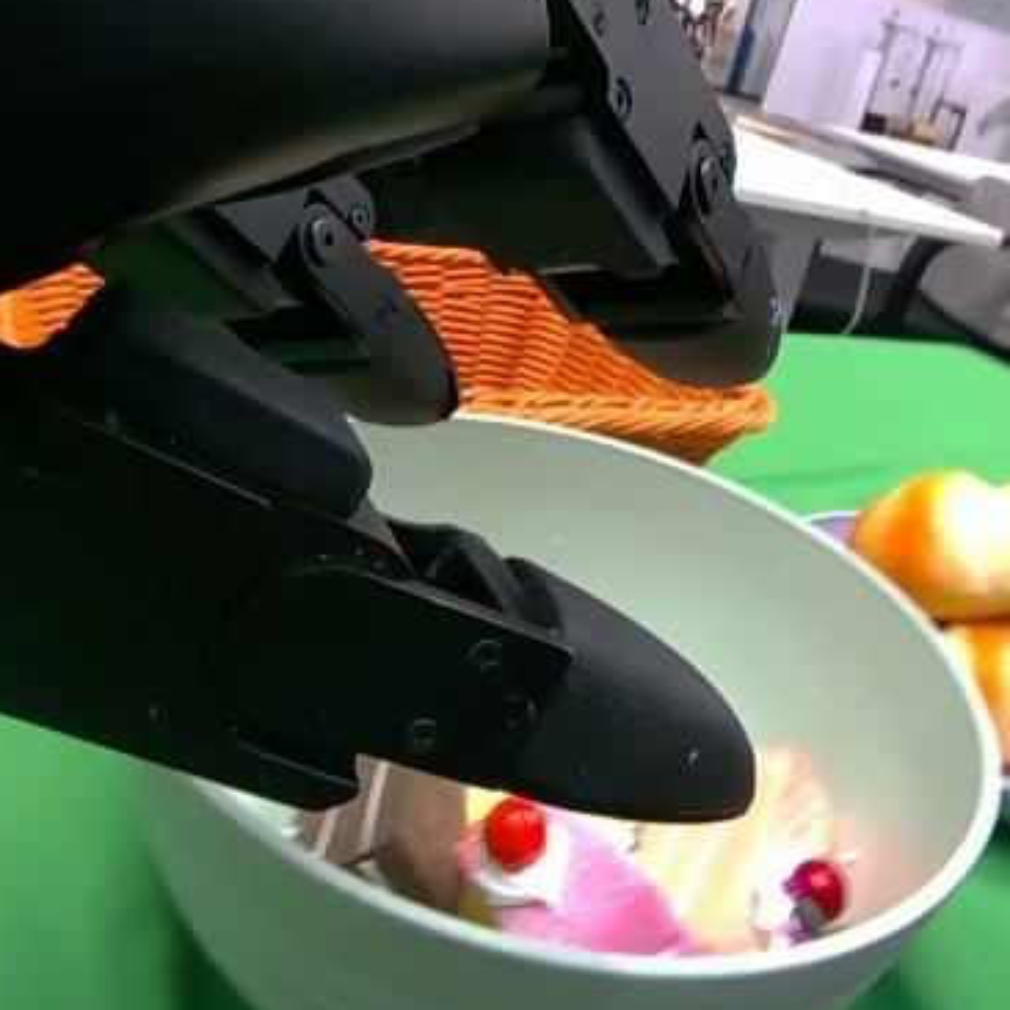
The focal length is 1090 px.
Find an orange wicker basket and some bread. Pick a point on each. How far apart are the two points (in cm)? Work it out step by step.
Orange wicker basket: pixel (525, 362), depth ≈ 56.3 cm
Bread: pixel (972, 550), depth ≈ 38.5 cm
Gap across the image ≈ 18.0 cm
Depth gap = 56.3 - 38.5 = 17.8 cm
Distance = √(gap across the image² + depth gap²) = √(18.0² + 17.8²) = 25.3 cm
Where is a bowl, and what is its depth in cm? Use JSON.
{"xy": [826, 660], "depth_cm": 31.1}
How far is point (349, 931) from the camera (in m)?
0.16
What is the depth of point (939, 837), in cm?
23.8
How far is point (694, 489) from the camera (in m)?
0.34
